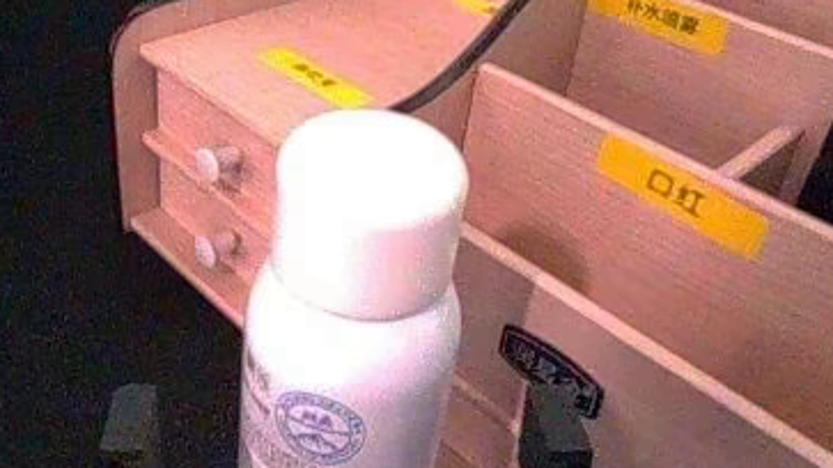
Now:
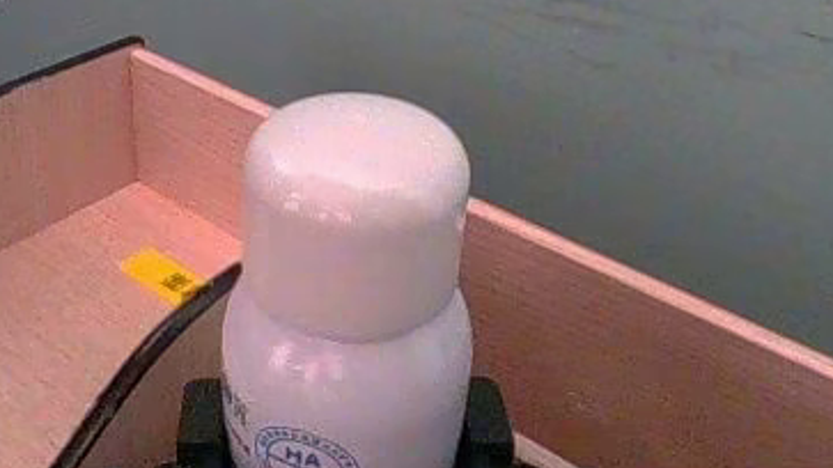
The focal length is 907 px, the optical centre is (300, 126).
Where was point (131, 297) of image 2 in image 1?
[462, 15]
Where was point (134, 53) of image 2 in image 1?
out of view
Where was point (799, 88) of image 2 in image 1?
out of view
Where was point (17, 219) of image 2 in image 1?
out of view
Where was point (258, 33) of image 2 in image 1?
out of view
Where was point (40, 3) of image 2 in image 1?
out of view
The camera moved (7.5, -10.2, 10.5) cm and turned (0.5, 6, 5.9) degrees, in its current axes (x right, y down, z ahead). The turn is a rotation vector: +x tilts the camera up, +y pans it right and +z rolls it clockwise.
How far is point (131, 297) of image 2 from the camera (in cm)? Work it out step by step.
In image 1: (462, 15)
Lens distortion: small
With the camera's turn undone = (462, 15) rotated by (-0.5, -6, -5.9) degrees = (354, 13)
Disparity in y = 13 - 297 = -284 px
Pixels from centre = 13 - 126 = -113 px
Depth = (focal length * move down - pixels from centre * move ahead) / disparity = (907 * (-10.2) - (-113) * 10.5) / (-284) = (-9251.4 - (-1186.5)) / (-284) = -8064.9 / (-284) = 28.4 cm
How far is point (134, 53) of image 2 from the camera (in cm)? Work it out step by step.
In image 1: out of view, so can't triangulate
Depth: about 31.0 cm
